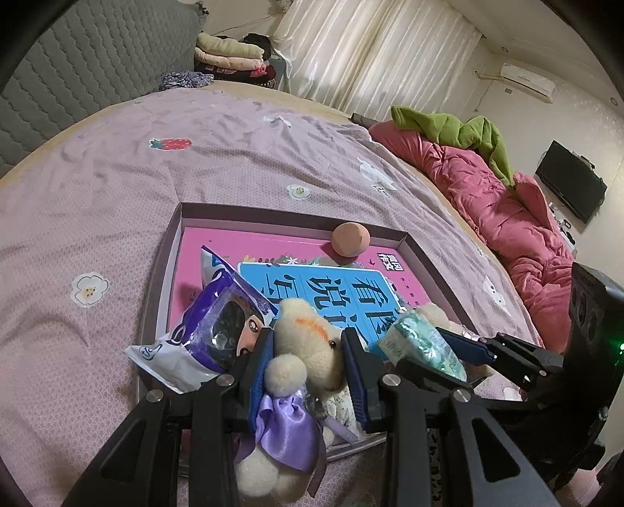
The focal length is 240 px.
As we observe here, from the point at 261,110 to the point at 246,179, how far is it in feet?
1.498

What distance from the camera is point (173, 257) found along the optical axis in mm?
187

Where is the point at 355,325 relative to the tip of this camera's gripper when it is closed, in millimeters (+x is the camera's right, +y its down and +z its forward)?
(41, 13, 79)

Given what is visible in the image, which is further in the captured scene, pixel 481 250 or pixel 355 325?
pixel 481 250

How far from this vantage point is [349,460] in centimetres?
12.2

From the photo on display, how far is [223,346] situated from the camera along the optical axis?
0.112m

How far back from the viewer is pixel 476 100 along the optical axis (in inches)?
79.29

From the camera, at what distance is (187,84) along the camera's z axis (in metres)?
0.755

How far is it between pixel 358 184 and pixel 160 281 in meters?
0.380

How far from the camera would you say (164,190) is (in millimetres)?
244

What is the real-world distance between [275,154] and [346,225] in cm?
23.5

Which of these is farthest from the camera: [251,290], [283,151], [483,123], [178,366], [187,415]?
[483,123]

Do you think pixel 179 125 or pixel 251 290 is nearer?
pixel 251 290

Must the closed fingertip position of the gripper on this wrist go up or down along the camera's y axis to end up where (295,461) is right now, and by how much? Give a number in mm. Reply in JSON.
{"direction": "down", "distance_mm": 39}

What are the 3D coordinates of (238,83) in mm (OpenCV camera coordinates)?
(-432, -1160, 1077)

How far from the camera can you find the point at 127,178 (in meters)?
0.227

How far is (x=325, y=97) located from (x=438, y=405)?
287.5 cm

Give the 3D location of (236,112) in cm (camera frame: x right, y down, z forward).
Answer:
(-19.3, -42.1, 50.5)

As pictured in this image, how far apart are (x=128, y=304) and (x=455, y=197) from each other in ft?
3.075

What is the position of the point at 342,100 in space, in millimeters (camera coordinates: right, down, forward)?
(367, -1908, 2140)

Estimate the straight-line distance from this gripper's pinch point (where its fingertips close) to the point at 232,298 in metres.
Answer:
0.049

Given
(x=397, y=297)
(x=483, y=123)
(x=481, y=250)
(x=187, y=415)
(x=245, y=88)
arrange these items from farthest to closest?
(x=245, y=88) → (x=483, y=123) → (x=481, y=250) → (x=397, y=297) → (x=187, y=415)

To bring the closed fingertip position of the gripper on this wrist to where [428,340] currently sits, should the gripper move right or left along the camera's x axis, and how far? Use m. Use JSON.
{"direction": "right", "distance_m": 0.080}

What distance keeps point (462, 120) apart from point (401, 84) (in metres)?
1.117

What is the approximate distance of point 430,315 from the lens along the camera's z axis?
0.195 metres

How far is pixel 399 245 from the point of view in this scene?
1.105 feet
